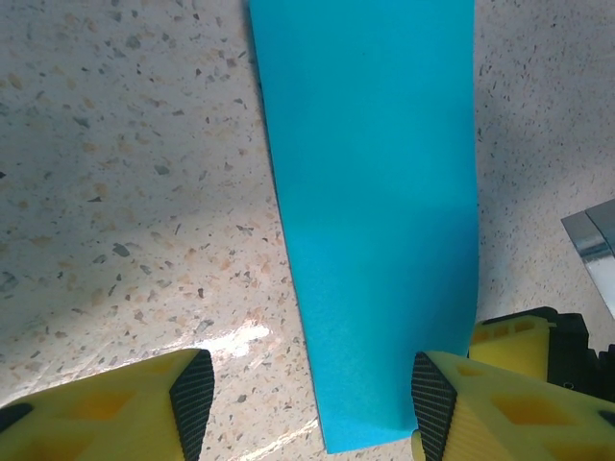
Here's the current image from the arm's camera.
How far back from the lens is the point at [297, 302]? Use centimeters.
The depth is 15.1 cm.
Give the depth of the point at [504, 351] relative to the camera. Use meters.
Estimated at 0.194 m.
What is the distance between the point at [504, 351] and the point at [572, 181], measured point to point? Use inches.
Roughly 7.2 in.
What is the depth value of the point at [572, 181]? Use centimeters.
29.8 cm.
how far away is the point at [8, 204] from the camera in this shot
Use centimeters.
Maybe 9.2 cm.
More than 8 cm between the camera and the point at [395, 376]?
Yes.
